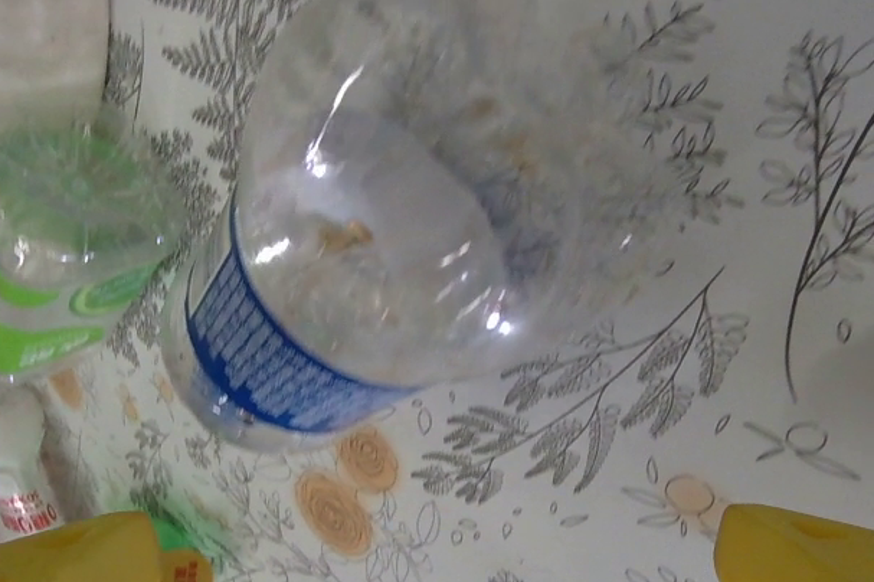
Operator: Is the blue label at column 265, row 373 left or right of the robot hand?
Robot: left
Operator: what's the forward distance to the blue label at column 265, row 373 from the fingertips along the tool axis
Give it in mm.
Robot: 20
